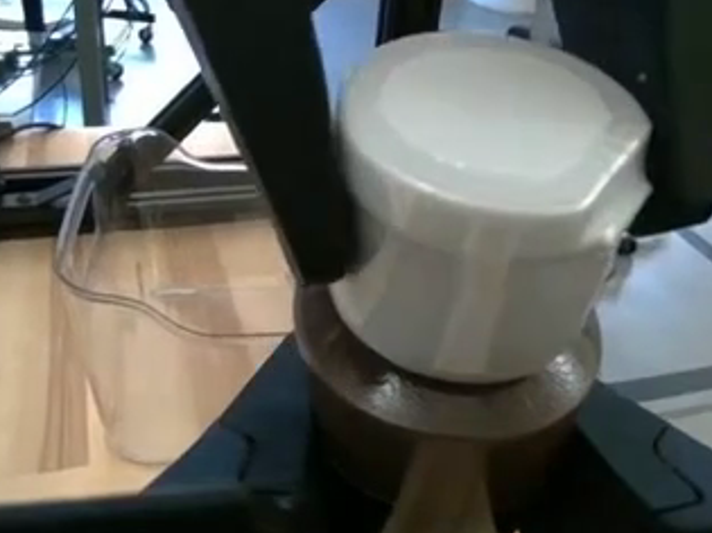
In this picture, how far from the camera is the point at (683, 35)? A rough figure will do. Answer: Roughly 6 centimeters from the viewpoint.
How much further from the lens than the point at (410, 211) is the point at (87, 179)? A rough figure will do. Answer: Just about 32 centimeters.
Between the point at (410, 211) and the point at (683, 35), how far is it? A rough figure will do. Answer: Estimated: 3 centimeters.
